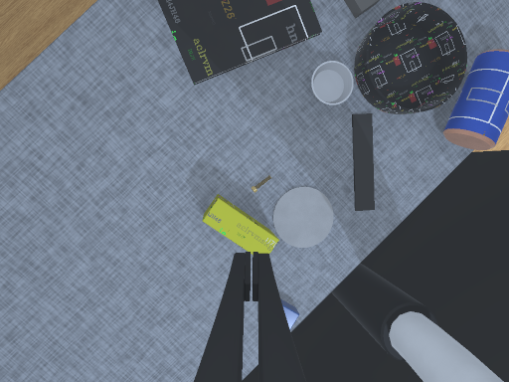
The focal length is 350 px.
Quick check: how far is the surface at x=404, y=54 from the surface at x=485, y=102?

127 mm

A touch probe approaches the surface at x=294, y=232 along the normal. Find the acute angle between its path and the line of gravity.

0 degrees

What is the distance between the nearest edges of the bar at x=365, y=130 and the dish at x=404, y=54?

10 mm

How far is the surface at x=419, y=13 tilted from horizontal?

87 degrees

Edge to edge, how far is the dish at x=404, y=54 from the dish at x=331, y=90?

10 mm

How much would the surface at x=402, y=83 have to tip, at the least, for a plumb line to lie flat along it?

90 degrees

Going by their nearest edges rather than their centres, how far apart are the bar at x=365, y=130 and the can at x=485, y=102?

98 mm

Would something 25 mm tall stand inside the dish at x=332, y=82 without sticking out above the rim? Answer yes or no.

no

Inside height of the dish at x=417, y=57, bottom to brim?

47 mm

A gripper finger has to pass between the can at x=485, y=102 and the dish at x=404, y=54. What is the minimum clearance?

19 mm

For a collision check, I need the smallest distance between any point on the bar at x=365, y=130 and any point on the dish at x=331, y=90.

28 mm

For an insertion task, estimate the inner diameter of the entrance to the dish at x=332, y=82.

54 mm

